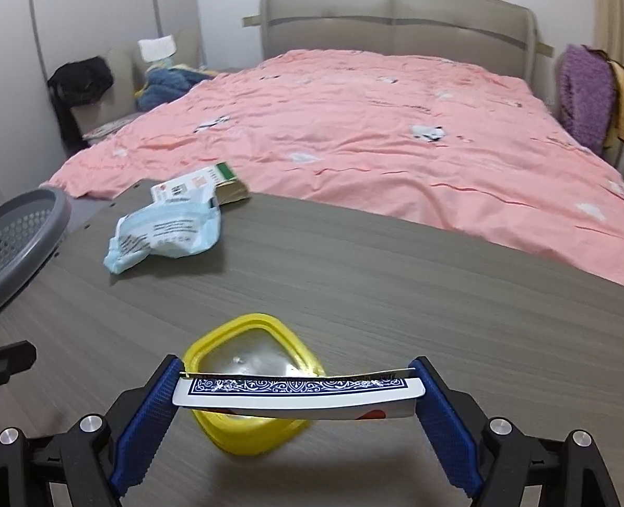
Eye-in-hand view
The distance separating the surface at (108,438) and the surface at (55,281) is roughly 247 mm.
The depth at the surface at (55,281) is 224 mm.
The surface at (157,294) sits 210 mm from the camera.
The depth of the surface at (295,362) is 150 mm.
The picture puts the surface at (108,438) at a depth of 60 mm.
